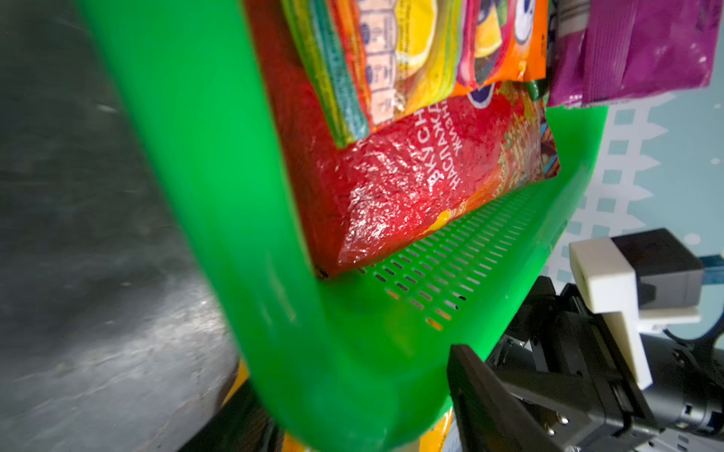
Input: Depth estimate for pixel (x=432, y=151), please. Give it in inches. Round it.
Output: 5 inches
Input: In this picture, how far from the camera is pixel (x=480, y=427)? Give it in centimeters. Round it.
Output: 7 centimeters
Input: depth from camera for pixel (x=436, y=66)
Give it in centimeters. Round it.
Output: 10 centimeters
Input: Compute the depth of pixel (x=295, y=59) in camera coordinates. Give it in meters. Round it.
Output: 0.07 meters
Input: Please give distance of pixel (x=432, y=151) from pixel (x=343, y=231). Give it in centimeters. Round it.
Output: 6 centimeters
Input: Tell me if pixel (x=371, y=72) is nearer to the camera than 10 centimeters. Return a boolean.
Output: true
